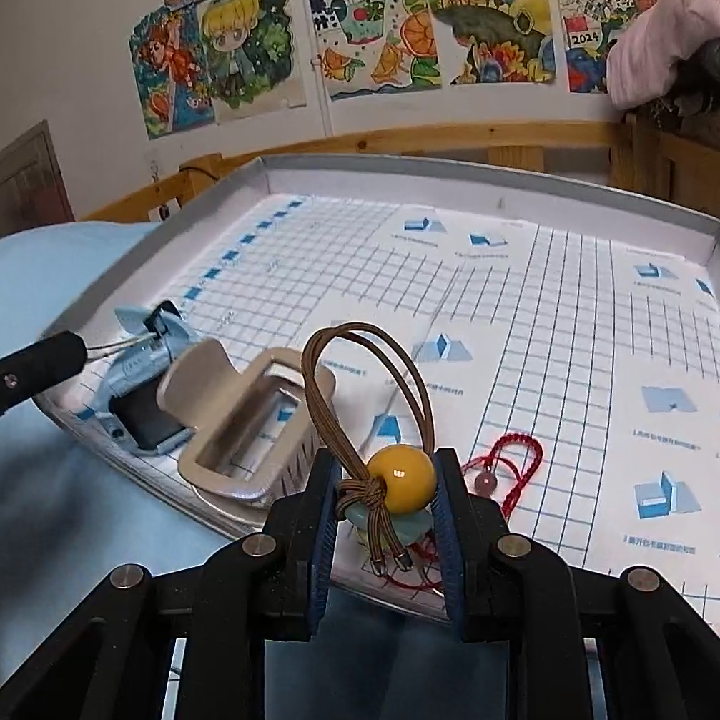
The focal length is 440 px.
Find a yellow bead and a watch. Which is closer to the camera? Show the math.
Yellow bead: pixel (400, 477), depth ≈ 10.6 cm
Watch: pixel (141, 382), depth ≈ 14.8 cm
Depths: 10.6 < 14.8
Closer to the camera: yellow bead
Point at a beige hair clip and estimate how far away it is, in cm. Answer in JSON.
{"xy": [249, 432], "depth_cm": 16.1}
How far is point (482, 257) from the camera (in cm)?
24.2
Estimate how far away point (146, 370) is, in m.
0.150
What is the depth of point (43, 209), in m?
1.249
